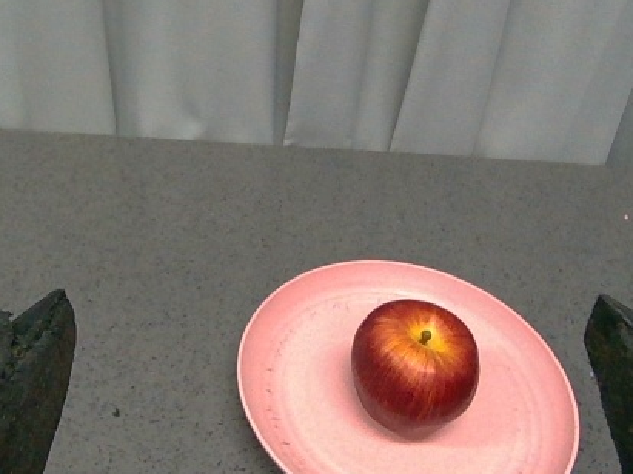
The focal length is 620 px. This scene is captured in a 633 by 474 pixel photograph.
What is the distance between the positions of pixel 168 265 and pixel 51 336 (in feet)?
1.492

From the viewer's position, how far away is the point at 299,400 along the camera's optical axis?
423 millimetres

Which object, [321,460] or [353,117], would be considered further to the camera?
[353,117]

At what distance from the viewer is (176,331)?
1.539ft

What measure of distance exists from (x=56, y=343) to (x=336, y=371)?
0.372 m

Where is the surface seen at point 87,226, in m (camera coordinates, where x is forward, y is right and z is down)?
(0.561, -0.215, -0.009)

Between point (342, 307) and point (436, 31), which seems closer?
point (342, 307)

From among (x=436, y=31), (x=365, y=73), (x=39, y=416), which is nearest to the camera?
(x=39, y=416)

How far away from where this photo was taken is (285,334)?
1.516ft

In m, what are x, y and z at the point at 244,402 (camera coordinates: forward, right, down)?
(0.387, -0.046, 0.103)

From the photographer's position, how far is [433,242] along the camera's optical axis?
0.599m

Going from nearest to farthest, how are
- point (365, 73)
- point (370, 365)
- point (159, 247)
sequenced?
1. point (370, 365)
2. point (159, 247)
3. point (365, 73)

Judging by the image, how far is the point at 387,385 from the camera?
0.378 m

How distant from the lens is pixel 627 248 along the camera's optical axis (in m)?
0.629

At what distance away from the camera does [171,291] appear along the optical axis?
1.656 feet

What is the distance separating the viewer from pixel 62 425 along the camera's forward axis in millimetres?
393

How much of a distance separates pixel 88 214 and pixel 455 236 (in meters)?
0.355

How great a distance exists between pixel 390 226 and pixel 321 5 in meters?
0.237

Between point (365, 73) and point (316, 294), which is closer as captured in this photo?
point (316, 294)

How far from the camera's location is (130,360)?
1.450 feet

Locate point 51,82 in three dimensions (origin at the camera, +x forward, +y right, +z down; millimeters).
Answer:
(665, -300, -175)

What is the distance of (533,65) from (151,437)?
21.48 inches

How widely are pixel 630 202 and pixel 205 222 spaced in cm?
46.7
